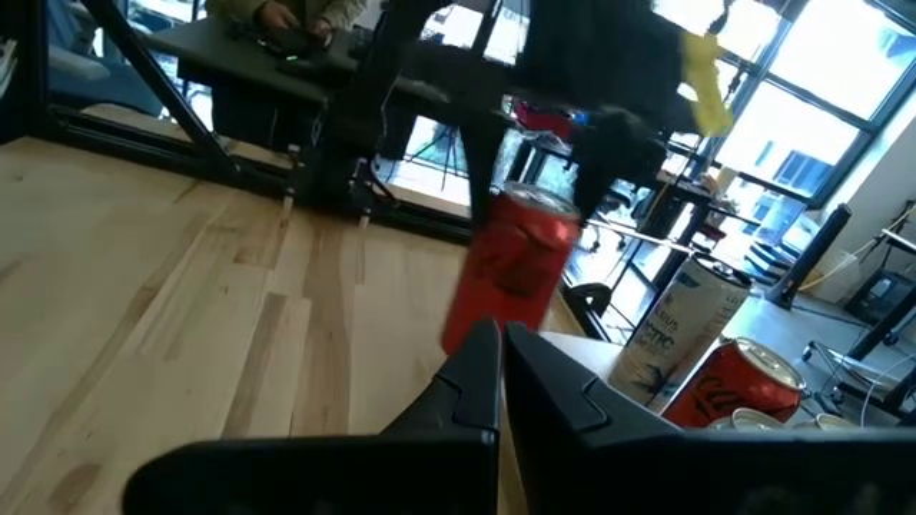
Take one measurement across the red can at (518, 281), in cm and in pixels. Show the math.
True size ≈ 5.7 cm
Endpoints: (466, 259), (551, 295)
Size in pixels = √((551 - 466)² + (295 - 259)²) = 92 px
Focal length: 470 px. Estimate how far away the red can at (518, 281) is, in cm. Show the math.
Depth = focal length × true size / size in pixels = 470 × 5.7 / 92 = 29.1 cm
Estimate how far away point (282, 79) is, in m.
0.972
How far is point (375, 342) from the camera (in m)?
0.466
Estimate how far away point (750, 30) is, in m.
3.692
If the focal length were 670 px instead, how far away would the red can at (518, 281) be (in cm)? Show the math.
Depth = focal length × true size / size in pixels = 670 × 5.7 / 92 = 41.5 cm
